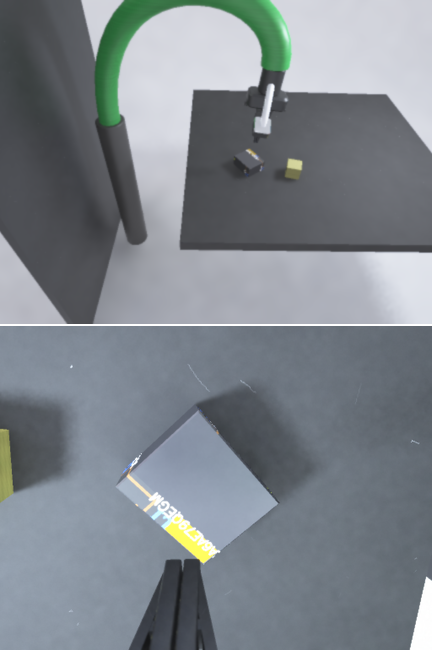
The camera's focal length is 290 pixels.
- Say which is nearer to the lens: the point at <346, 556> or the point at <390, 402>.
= point at <390, 402>
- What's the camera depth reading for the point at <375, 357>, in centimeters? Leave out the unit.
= 16.4
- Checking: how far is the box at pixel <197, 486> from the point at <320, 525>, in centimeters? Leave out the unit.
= 10.1
